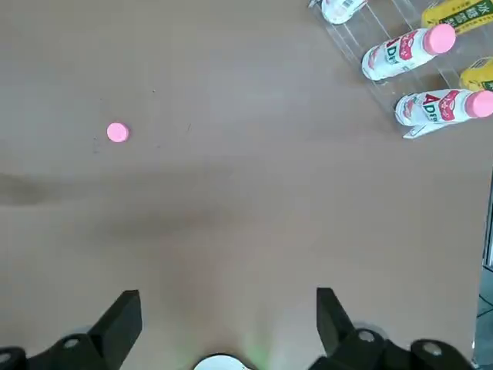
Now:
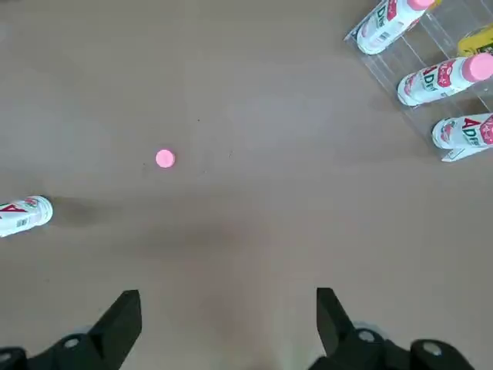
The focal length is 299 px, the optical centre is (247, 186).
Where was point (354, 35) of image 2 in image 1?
[319, 1]
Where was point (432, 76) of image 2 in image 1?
[394, 48]
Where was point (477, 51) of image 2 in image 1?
[440, 22]
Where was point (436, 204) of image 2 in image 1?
[396, 181]
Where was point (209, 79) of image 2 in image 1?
[164, 46]
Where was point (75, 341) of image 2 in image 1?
on the gripper
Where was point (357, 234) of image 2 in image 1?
[320, 211]
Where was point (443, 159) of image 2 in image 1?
[404, 136]
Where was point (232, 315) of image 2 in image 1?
[194, 294]
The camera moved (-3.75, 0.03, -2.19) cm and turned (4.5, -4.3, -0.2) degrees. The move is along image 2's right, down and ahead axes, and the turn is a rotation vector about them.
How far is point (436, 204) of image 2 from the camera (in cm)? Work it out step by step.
In image 1: (396, 181)
Lens distortion: small
Corrected for the turn = (396, 181) rotated by (-4.5, 4.3, 0.2) degrees = (425, 205)
Disparity in x = 425 - 436 = -11 px
Pixels from centre = 425 - 247 = 178 px
Depth = (focal length * move right - pixels from centre * move ahead) / disparity = (299 * (-3.75) - 178 * (-2.19)) / (-11) = (-1121.25 - (-389.82)) / (-11) = -731.43 / (-11) = 66.5 cm
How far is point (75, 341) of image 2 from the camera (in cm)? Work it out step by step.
In image 1: it moves with the camera, so can't triangulate
Depth: about 9.6 cm
